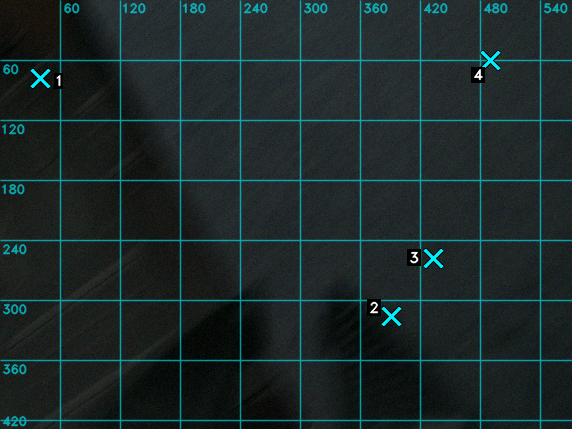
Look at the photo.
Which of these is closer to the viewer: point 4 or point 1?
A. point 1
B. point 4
B
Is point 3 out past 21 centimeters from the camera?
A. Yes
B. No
A
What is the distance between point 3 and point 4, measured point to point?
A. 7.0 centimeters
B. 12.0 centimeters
B
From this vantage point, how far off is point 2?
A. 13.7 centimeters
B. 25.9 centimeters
B
